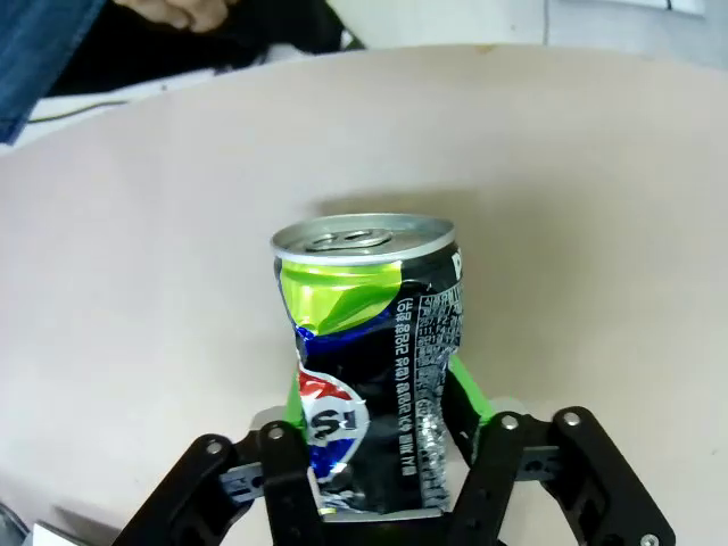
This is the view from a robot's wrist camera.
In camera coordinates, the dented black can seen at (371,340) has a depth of 4.1 in.
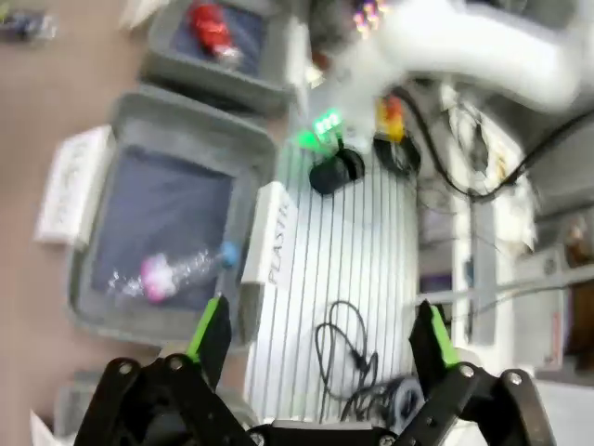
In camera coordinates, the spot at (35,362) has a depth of 11.8 in.
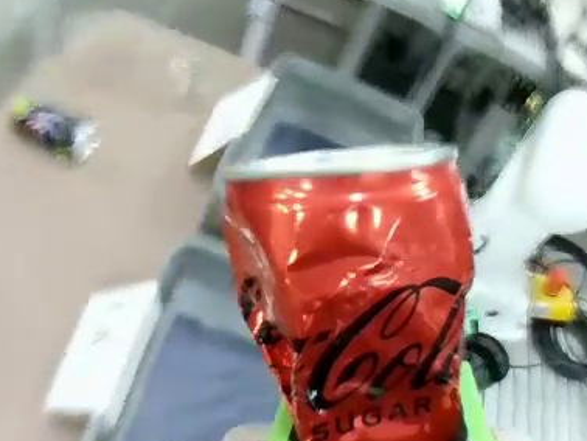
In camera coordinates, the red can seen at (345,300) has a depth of 3.7 in.
